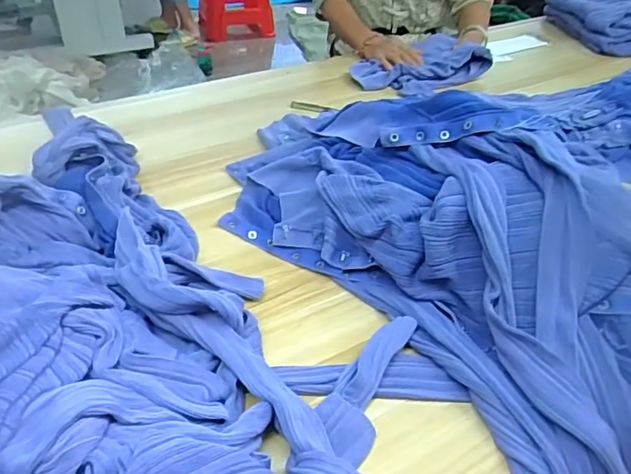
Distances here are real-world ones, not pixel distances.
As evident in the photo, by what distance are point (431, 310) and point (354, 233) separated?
0.456 feet

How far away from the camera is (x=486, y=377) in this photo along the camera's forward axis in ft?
1.895

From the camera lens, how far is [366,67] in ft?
4.095

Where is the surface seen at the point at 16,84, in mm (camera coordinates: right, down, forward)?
(-1139, -579, 2176)

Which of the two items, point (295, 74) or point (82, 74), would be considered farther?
point (82, 74)

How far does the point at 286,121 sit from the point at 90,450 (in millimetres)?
705

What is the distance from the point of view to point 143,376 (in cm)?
55.0

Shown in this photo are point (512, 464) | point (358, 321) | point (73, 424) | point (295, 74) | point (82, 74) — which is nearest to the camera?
point (73, 424)

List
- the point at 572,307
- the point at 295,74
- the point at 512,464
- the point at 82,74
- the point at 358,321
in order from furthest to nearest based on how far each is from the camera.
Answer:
the point at 82,74 > the point at 295,74 > the point at 358,321 > the point at 572,307 > the point at 512,464

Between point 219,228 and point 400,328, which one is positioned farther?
point 219,228

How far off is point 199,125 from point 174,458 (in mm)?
761

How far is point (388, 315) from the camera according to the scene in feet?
2.250

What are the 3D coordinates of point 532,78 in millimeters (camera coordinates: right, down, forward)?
(487, -355, 1256)

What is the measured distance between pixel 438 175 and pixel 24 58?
2215 mm

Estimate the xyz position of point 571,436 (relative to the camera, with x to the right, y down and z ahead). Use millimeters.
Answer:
(241, 188, 521)

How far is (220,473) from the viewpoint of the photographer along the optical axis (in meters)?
0.439

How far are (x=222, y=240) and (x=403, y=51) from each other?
2.264ft

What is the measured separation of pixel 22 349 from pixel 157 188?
411 millimetres

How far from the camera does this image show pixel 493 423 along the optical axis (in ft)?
1.833

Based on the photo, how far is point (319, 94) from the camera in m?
1.190

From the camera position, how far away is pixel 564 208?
633 mm

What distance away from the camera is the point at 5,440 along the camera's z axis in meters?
0.468

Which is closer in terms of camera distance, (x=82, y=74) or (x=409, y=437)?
(x=409, y=437)
